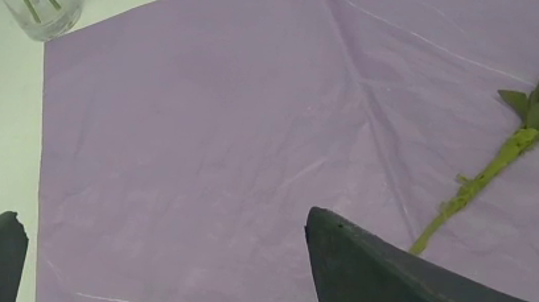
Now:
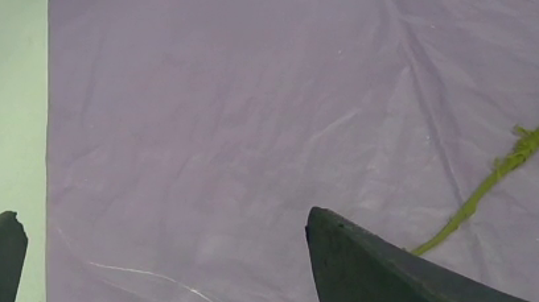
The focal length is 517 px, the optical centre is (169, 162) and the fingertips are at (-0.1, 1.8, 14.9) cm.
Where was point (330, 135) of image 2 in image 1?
[301, 180]
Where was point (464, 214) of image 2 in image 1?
[416, 249]
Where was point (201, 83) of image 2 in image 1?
[186, 132]
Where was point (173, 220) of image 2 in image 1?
[159, 255]
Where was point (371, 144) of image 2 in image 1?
[337, 189]
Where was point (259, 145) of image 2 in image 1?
[238, 188]
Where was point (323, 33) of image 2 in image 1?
[294, 91]
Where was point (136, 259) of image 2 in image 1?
[123, 290]
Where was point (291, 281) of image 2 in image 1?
out of view
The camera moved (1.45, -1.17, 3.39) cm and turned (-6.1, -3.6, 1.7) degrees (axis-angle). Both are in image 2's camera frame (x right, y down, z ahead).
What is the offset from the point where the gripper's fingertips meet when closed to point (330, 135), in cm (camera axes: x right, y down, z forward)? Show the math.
In image 1: (301, 180)
Lens distortion: small
Corrected for the turn = (301, 180) rotated by (6.1, 3.6, -1.7) degrees = (336, 120)
Parallax in y = 120 - 135 = -15 px
Pixels from centre = 120 - 162 = -42 px
Depth = (focal length * move down - pixels from centre * move ahead) / parallax = (517 * (-1.17) - (-42) * 3.39) / (-15) = (-604.89 - (-142.38)) / (-15) = -462.51 / (-15) = 30.8 cm
Right of the camera = (x - centre x) * depth / focal length = (330 - 169) * 30.8 / 517 = 9.6 cm
Down from the camera = (y - centre y) * depth / focal length = (135 - 162) * 30.8 / 517 = -1.6 cm
From the fingertips = (right, down, depth) - fingertips = (9.6, -1.6, 30.8) - (-0.1, 1.8, 14.9) = (9.7, -3.4, 15.9) cm
Between the fingers? no
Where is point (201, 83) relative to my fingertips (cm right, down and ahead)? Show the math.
In image 1: (186, 132)
Lens distortion: small
Corrected for the turn = (186, 132) rotated by (6.1, 3.6, -1.7) degrees = (217, 75)
Parallax in x = 217 - 201 = 16 px
Pixels from centre = 217 - 169 = 48 px
Depth = (focal length * move right - pixels from centre * move ahead) / parallax = (517 * 1.45 - 48 * 3.39) / 16 = (749.65 - 162.72) / 16 = 586.93 / 16 = 36.7 cm
Right of the camera = (x - centre x) * depth / focal length = (201 - 169) * 36.7 / 517 = 2.3 cm
Down from the camera = (y - centre y) * depth / focal length = (83 - 162) * 36.7 / 517 = -5.6 cm
From the fingertips = (right, down, depth) - fingertips = (2.3, -5.6, 36.7) - (-0.1, 1.8, 14.9) = (2.4, -7.4, 21.8) cm
Between the fingers? no
